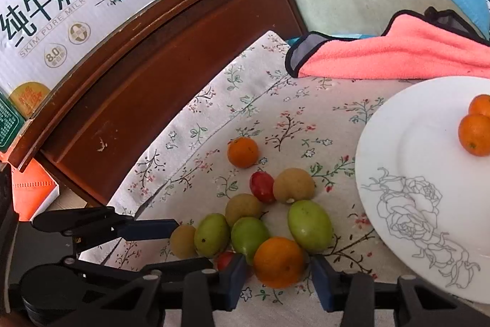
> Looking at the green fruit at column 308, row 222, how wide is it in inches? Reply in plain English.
About 1.0 inches across.
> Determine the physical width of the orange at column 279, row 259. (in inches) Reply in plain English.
It measures about 1.2 inches.
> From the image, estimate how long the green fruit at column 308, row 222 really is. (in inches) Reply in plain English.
close to 1.4 inches
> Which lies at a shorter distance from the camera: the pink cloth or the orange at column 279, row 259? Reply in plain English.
It looks like the orange is nearer.
